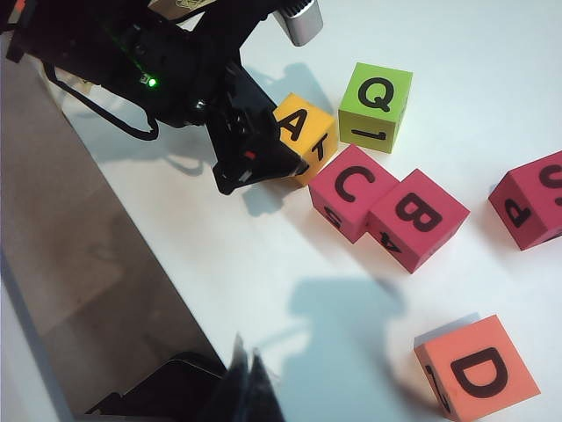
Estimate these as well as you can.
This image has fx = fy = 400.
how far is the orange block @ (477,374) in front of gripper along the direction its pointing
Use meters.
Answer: 0.100
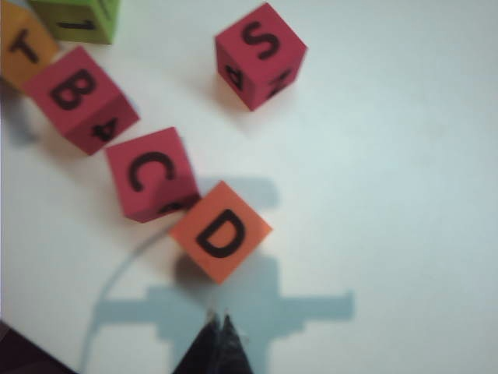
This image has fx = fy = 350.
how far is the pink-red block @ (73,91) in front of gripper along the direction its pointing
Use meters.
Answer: 0.183
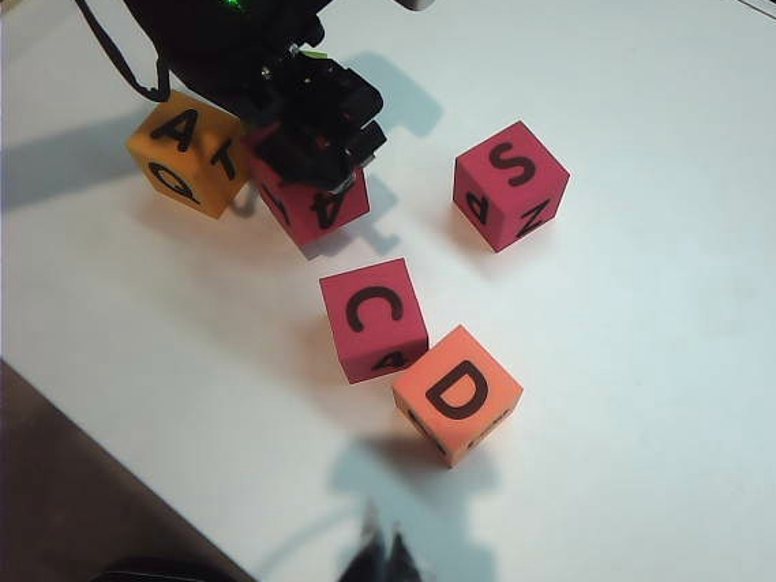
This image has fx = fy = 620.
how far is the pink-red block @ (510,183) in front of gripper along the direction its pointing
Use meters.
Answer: 0.297
